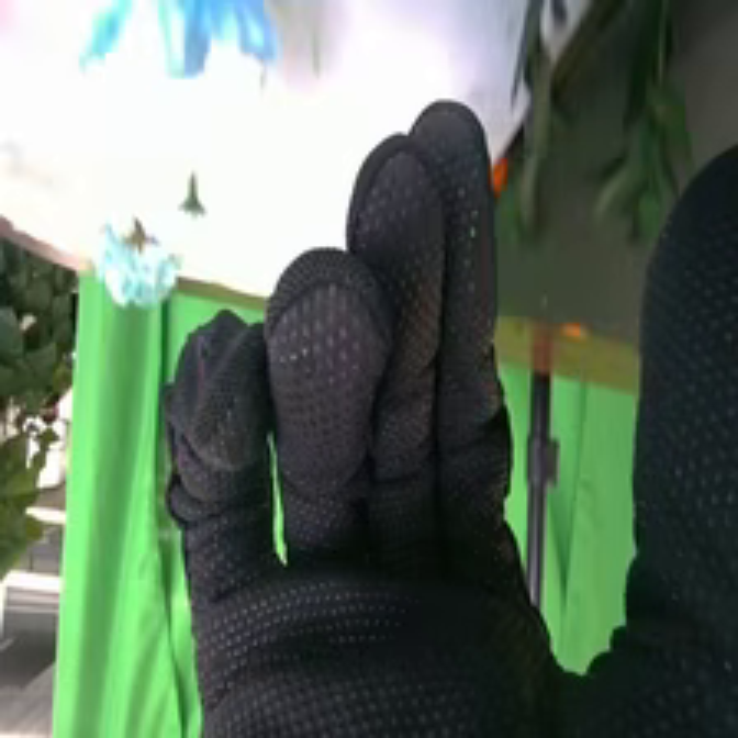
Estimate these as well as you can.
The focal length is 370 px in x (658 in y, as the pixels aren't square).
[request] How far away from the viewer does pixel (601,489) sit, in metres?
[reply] 1.23 m
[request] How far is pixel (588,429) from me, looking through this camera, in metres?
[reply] 1.25 m
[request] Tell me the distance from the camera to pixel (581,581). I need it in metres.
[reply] 1.20 m
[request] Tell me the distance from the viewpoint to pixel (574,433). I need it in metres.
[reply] 1.26 m
